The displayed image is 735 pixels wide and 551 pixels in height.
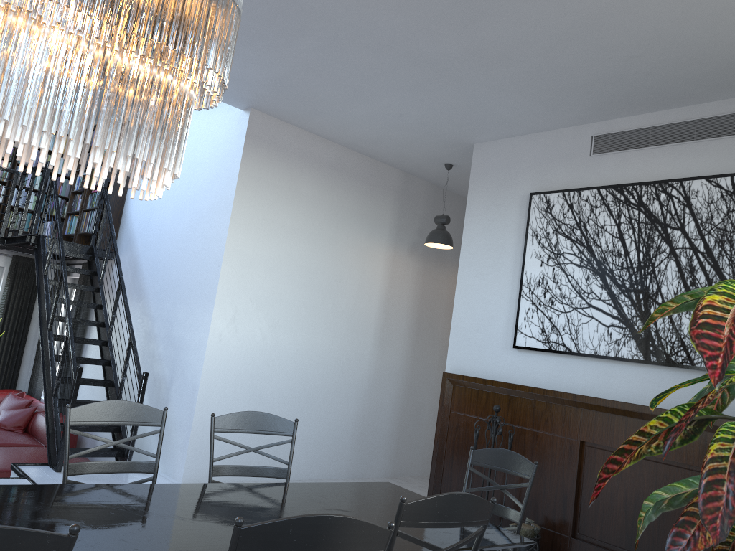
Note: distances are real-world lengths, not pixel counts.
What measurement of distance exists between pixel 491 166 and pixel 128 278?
413 cm

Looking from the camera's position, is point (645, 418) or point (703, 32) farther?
point (645, 418)

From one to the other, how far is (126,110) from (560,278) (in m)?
3.65

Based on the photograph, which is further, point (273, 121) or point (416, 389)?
point (416, 389)

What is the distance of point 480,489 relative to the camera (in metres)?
2.98

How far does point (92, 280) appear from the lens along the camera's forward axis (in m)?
7.04

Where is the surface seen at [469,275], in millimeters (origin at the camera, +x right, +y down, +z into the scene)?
(896, 226, 5569)

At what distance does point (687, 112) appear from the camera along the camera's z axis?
175 inches

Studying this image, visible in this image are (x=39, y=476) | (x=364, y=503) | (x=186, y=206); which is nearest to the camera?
(x=364, y=503)

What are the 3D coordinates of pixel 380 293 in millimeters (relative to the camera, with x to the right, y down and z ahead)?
(142, 470, 6818)

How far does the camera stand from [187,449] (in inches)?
209

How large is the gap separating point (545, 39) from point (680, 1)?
783mm

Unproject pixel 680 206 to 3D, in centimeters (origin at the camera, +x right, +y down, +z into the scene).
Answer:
(212, -30, 431)

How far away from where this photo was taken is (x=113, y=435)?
5759 millimetres

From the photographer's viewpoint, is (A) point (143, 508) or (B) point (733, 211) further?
(B) point (733, 211)

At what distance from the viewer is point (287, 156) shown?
6.04 m

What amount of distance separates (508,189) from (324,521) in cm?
443

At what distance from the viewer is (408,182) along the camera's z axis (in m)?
7.13

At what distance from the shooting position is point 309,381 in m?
6.17

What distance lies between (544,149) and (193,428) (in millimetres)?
3752

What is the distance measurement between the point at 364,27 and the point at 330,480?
4314mm

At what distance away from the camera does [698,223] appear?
420 cm

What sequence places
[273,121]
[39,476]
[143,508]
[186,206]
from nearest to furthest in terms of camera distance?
[143,508] → [39,476] → [273,121] → [186,206]
